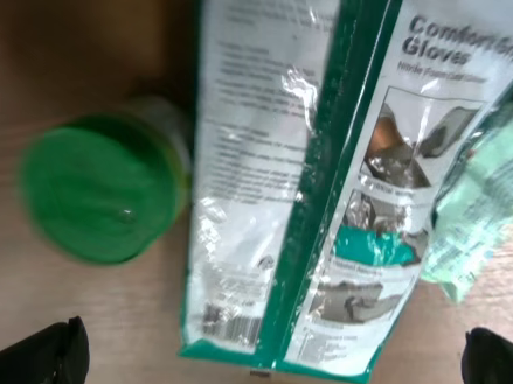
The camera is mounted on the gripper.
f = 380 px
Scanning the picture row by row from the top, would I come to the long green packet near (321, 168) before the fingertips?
Yes.
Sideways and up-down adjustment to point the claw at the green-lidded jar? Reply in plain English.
The sideways and vertical offset from the gripper's axis to the green-lidded jar is 67 millimeters left and 21 millimeters up.
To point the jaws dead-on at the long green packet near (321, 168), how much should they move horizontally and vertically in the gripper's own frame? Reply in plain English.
Centering the claw on the long green packet near (321, 168) means moving it 26 millimeters right and 15 millimeters up.
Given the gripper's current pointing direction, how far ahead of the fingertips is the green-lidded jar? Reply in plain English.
The forward distance from the fingertips along the approach axis to the green-lidded jar is 80 millimeters.
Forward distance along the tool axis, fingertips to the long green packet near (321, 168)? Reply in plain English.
To be level with the long green packet near (321, 168), the gripper must still advance 96 millimeters.
